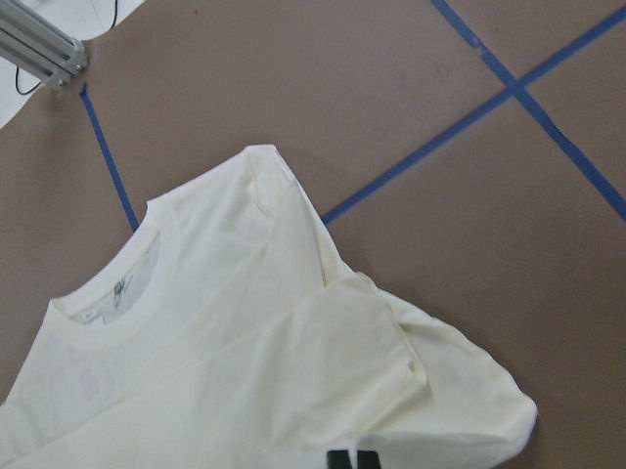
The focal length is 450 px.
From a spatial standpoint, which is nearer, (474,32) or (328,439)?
(328,439)

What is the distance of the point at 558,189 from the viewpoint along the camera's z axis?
0.363m

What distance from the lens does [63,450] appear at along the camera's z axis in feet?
1.582

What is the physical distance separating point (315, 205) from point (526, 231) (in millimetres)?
187

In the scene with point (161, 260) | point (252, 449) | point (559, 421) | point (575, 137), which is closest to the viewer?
point (559, 421)

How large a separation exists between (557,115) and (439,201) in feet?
0.386

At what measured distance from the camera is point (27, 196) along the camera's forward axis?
0.594m

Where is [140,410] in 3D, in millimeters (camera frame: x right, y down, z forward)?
(-176, 181, 459)

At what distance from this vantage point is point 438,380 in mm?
360

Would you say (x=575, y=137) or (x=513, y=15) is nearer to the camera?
(x=575, y=137)

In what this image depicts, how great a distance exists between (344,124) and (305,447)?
0.299 m

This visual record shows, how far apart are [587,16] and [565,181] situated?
14.9 cm

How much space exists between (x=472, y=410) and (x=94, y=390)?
0.383 m

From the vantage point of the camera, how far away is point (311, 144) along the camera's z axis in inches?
17.97

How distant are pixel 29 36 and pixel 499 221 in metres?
0.560

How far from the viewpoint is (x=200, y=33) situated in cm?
54.5

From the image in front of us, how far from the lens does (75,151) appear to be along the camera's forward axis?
1.899 feet

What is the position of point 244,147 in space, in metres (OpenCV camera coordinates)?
(-0.075, -0.093, 0.486)

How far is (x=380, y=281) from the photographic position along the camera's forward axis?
0.398 meters

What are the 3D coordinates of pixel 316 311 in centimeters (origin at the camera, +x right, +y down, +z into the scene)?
(0.2, 7.1, 41.2)

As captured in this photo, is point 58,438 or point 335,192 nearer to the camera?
point 335,192

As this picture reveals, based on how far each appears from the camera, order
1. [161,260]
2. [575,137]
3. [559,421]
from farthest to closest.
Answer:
1. [161,260]
2. [575,137]
3. [559,421]

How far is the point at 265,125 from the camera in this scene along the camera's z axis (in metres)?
0.482
